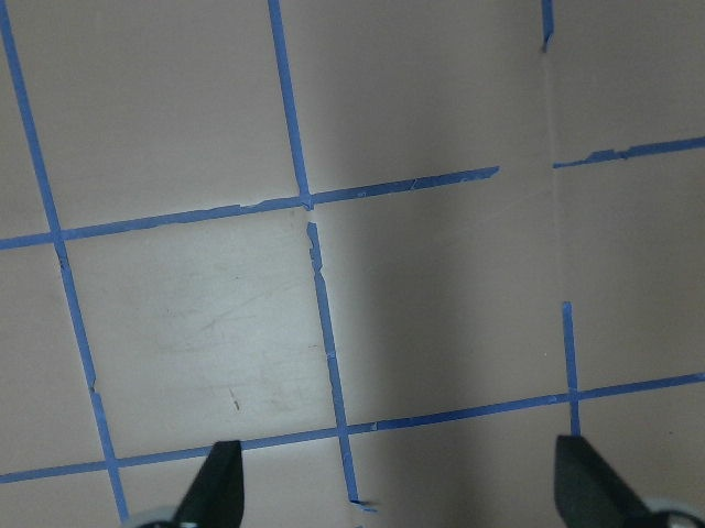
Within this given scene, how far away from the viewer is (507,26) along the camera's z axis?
47.1 cm

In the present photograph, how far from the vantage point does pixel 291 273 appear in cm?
50.3

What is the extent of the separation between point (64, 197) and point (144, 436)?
0.252 m

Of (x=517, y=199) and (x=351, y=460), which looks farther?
(x=351, y=460)

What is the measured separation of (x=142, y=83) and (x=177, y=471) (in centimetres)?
38.9

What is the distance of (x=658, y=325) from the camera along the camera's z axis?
0.523 m

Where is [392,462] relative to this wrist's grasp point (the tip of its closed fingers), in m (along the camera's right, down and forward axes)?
(0.027, 0.150, 0.378)

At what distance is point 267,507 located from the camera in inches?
21.38

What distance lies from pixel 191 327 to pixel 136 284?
6.7 centimetres

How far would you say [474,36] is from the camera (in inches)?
18.58

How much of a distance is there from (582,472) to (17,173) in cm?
53.3

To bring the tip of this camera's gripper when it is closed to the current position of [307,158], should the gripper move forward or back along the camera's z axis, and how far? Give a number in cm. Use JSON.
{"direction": "forward", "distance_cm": 32.5}

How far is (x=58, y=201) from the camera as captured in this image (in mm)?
485

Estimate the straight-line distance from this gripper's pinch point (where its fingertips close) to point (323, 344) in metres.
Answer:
0.359

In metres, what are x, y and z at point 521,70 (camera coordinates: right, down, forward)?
(0.156, -0.183, 0.478)

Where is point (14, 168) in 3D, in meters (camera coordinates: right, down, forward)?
(-0.320, -0.092, 0.479)

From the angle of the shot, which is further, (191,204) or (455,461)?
(455,461)

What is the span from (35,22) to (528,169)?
0.474m

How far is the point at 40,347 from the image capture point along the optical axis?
1.663 feet

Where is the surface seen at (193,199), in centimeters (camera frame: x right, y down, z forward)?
(-15.5, -6.4, 48.8)

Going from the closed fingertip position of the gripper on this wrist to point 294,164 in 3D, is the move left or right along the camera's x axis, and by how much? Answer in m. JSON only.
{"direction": "left", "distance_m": 0.070}

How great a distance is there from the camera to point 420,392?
52.7 cm

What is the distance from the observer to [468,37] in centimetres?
47.2

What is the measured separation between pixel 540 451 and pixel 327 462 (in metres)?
0.226

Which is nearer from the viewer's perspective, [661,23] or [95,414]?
[661,23]
